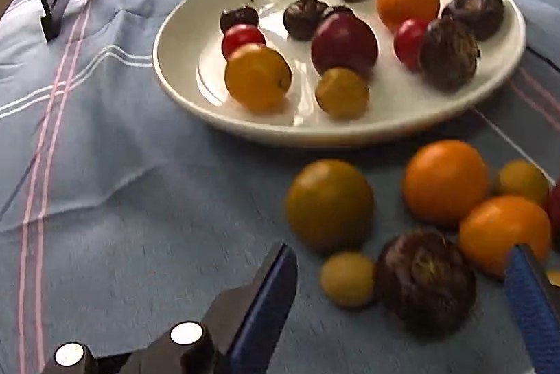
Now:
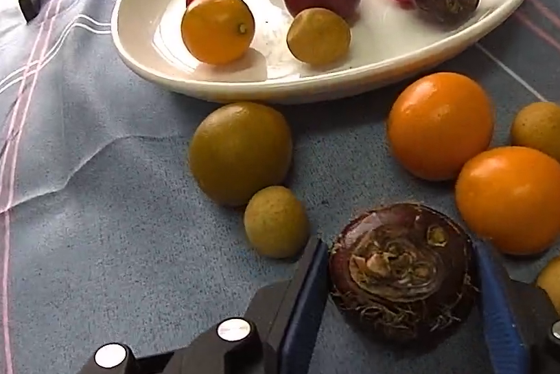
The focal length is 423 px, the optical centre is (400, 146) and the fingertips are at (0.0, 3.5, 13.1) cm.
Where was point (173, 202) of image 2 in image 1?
[216, 223]
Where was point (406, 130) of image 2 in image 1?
[418, 184]
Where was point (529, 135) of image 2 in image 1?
[513, 186]
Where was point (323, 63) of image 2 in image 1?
[346, 117]
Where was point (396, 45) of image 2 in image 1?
[406, 104]
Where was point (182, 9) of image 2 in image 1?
[219, 54]
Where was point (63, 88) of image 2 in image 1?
[97, 111]
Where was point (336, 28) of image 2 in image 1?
[359, 88]
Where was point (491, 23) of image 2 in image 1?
[486, 91]
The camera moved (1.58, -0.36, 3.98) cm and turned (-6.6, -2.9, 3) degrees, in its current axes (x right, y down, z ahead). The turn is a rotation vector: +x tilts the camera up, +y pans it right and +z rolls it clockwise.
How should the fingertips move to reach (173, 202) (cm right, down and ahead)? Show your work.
Match in image 1: (216, 223)
Lens distortion: too large to triangulate
Estimated depth ≈ 15.4 cm
Right of the camera ≈ -9.2 cm
Down from the camera ≈ 2.3 cm
Offset = (right, down, depth) - fingertips = (-9.2, 2.3, 15.4) - (0.0, 3.5, 13.1) = (-9.2, -1.2, 2.3) cm
Between the fingers? no
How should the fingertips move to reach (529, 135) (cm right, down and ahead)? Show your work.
Match in image 1: (513, 186)
Lens distortion: small
With the camera's turn undone = (513, 186) rotated by (6.6, 2.9, -3) degrees = (537, 131)
Parallax in x = 537 - 529 = 8 px, too small to triangulate
Estimated depth ≈ 14.5 cm
Right of the camera ≈ 4.6 cm
Down from the camera ≈ -0.4 cm
Offset = (right, down, depth) - fingertips = (4.6, -0.4, 14.5) - (0.0, 3.5, 13.1) = (4.6, -3.9, 1.4) cm
Between the fingers? no
